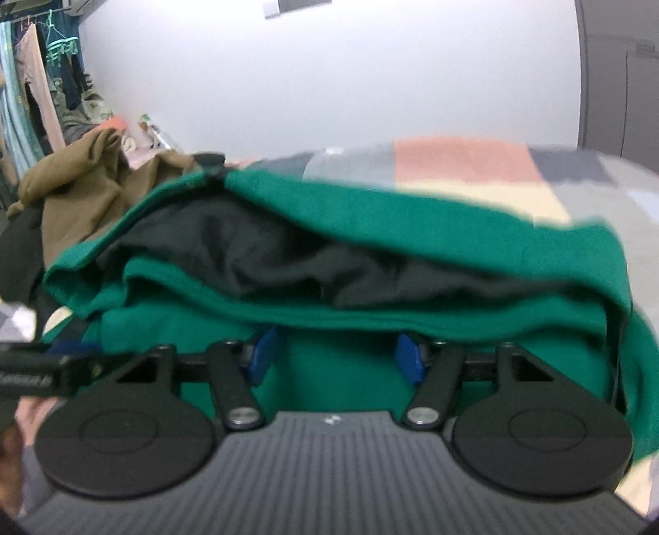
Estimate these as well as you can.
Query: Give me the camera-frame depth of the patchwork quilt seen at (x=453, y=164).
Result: About 42.5 cm.
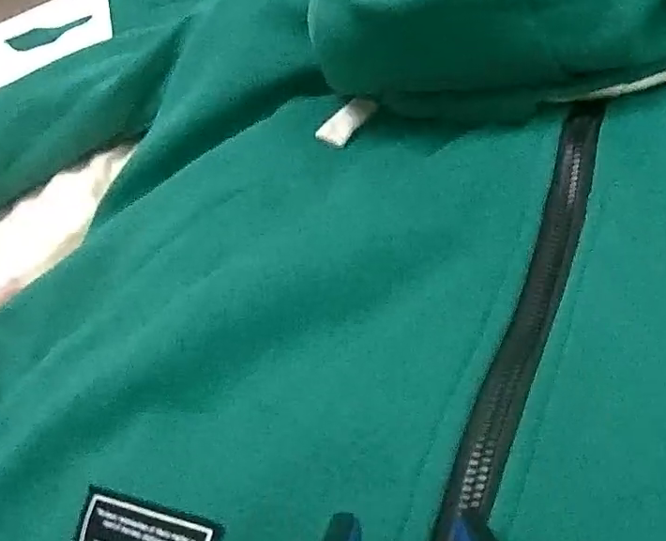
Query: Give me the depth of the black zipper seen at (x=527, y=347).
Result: About 18.2 cm.
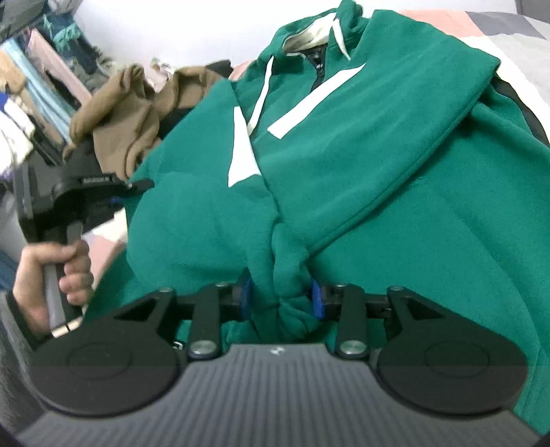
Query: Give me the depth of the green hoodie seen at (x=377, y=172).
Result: About 16.0 cm.
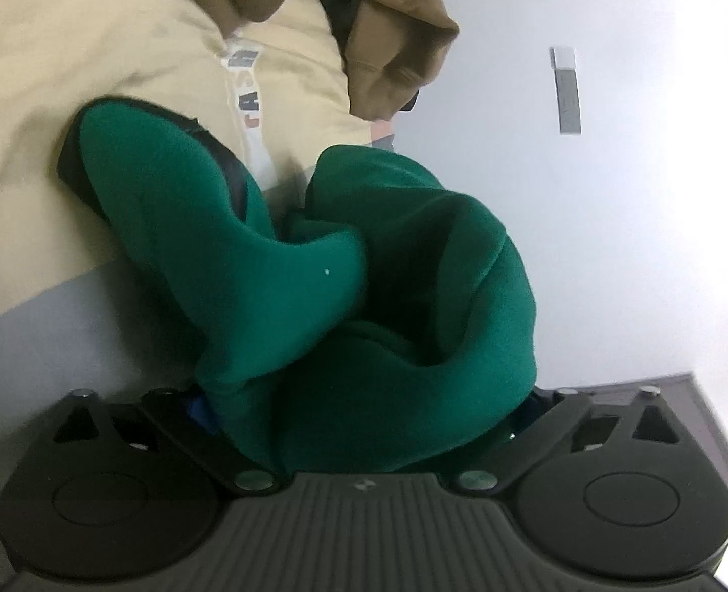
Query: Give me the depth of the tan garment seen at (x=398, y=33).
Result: About 33.2 cm.
